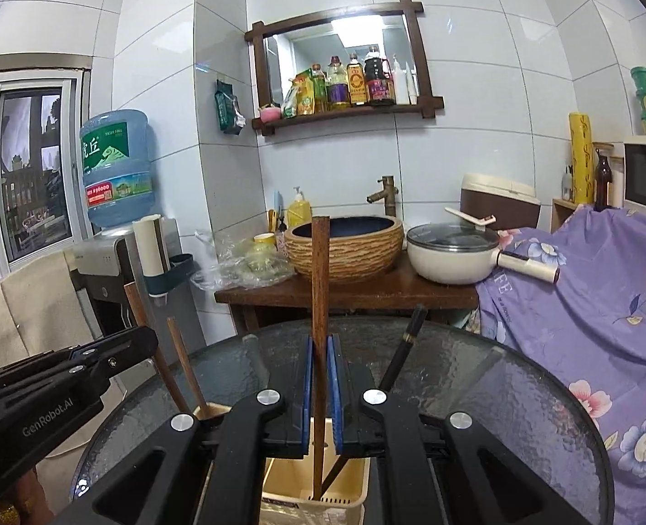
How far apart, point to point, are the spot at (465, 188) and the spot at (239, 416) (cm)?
99.3 cm.

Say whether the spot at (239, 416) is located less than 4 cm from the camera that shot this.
Nope.

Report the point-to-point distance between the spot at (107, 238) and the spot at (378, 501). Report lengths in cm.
93.7 cm.

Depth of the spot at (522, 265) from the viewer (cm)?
57.8 cm.

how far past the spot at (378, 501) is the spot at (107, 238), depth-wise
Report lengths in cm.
46.3 cm.

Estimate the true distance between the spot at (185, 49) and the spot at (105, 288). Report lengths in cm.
86.4 cm.

